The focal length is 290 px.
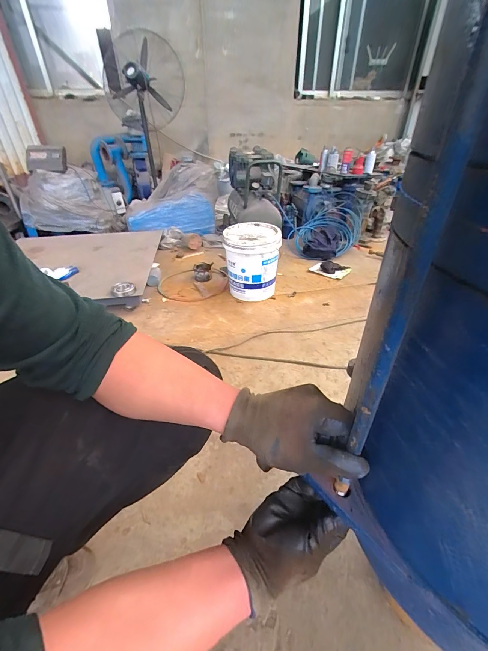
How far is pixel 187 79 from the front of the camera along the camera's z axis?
86.17 inches

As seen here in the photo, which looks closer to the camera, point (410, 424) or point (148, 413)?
point (410, 424)

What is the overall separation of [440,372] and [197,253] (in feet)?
6.10

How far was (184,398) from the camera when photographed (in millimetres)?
330

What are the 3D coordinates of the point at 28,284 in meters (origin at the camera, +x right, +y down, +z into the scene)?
(-0.218, -0.042, 0.289)

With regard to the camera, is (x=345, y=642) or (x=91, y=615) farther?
(x=345, y=642)

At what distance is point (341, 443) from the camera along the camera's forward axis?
30.7 cm

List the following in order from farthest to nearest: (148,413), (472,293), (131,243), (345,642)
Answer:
(131,243) > (345,642) > (148,413) > (472,293)

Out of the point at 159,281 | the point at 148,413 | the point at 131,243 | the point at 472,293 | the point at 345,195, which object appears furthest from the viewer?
the point at 345,195

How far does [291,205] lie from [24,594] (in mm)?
2207

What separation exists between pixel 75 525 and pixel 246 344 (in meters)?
0.84

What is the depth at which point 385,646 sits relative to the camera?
0.49m

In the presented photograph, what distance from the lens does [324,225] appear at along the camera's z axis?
2.02 meters

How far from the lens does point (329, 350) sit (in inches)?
44.27

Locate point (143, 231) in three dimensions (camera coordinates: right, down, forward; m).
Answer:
(-0.676, -0.636, 1.931)

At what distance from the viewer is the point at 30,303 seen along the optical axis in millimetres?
291

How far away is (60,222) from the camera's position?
1.95 m

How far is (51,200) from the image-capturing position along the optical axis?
5.989 feet

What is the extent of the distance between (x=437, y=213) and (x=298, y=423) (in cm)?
21.4

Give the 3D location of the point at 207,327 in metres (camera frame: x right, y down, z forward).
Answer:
(-0.164, 0.009, 1.266)

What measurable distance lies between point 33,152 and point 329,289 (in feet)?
6.53

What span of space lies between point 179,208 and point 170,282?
63.0 cm

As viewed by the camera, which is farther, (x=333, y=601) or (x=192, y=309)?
(x=192, y=309)
